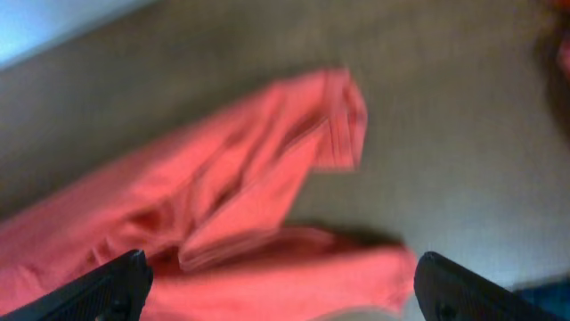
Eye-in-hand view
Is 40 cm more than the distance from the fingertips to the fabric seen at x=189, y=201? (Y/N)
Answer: Y.
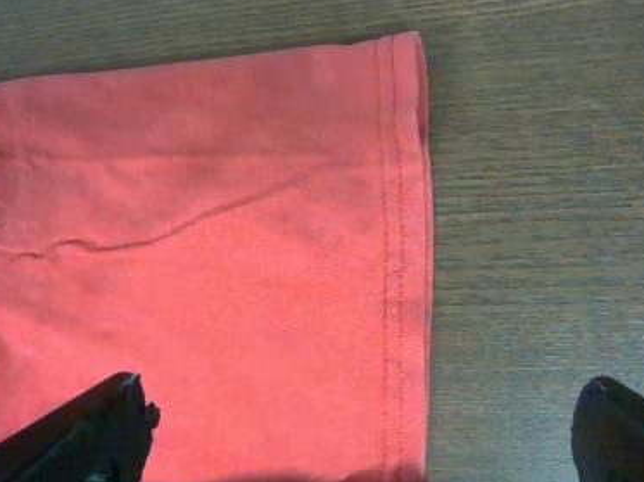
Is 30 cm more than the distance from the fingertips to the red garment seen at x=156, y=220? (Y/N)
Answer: Y.
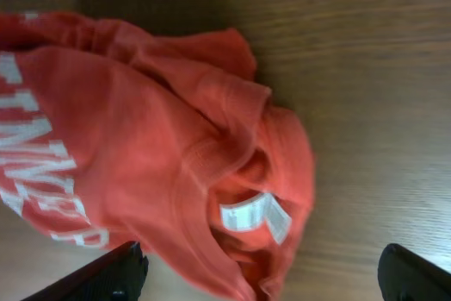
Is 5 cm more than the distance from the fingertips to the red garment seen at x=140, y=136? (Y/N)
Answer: N.
